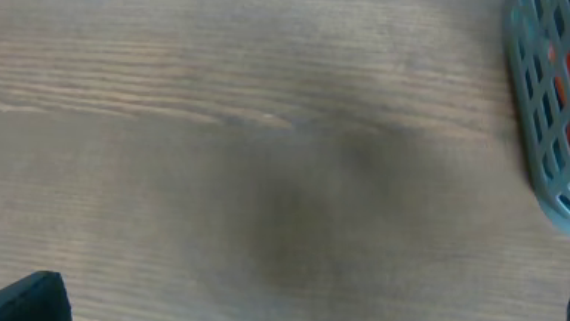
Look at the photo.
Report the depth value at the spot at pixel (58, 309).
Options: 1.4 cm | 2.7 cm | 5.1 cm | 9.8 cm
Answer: 9.8 cm
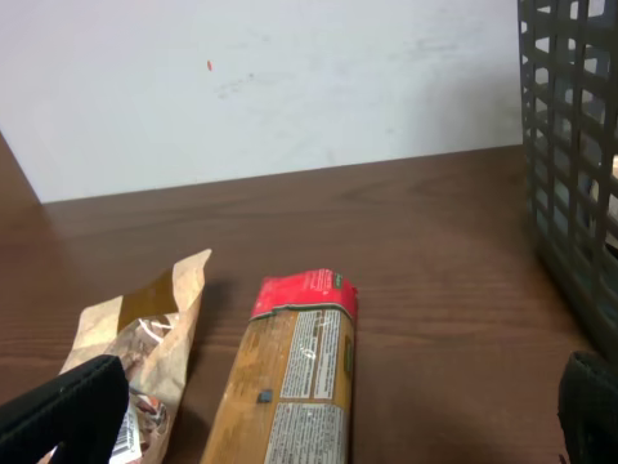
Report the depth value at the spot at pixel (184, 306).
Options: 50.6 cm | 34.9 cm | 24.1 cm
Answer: 34.9 cm
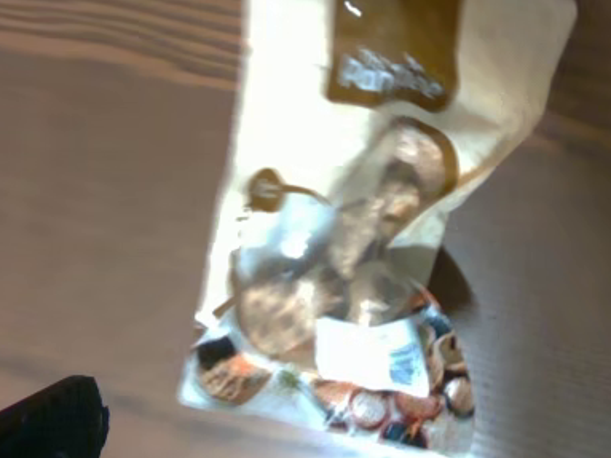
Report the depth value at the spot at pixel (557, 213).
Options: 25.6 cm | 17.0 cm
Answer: 25.6 cm
